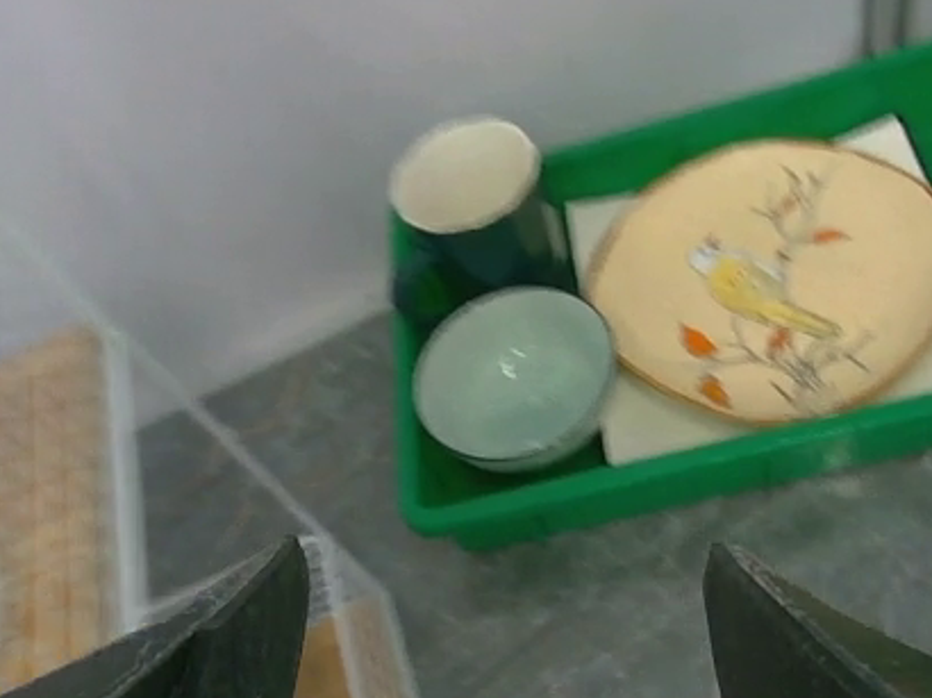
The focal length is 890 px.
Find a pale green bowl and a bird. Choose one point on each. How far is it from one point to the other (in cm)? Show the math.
Pale green bowl: pixel (514, 374), depth ≈ 49.0 cm
Bird: pixel (776, 278), depth ≈ 50.7 cm
Gap across the image ≈ 16.0 cm
Depth gap = 50.7 − 49.0 = 1.7 cm
Distance = √(gap across the image² + depth gap²) = √(16.0² + 1.7²) = 16.1 cm
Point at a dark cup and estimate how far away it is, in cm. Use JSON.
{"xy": [469, 192], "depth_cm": 49.2}
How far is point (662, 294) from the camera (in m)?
0.52
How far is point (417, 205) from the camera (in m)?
0.49
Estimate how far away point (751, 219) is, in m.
0.53
